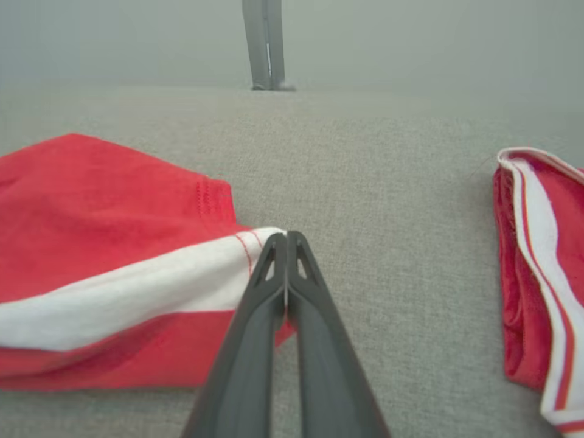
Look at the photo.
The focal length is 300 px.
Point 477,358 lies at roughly 146 millimetres from the camera.
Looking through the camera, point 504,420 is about 130 millimetres away.
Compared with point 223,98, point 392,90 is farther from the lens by 278 millimetres.
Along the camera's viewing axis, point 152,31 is 619 millimetres out.
